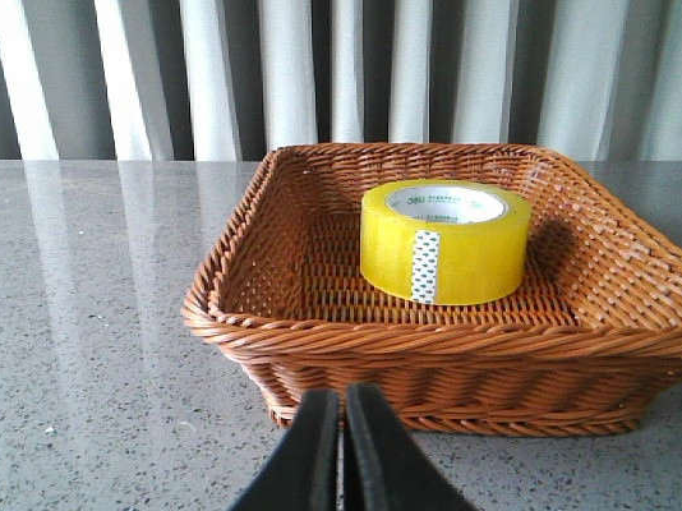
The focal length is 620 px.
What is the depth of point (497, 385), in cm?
27.4
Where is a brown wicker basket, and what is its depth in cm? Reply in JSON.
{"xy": [613, 316], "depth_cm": 34.8}
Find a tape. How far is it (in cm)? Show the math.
Location: (443, 242)
Edge pixels: (360, 239), (525, 245)
Size in the image = √((525 - 360)² + (245 - 239)²) = 165 px
Physical size ≈ 10.7 cm
Depth = focal length × physical size / size in the image = 620 × 10.7 / 165 = 40.2 cm
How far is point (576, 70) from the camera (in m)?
0.728
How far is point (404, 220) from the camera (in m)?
0.384
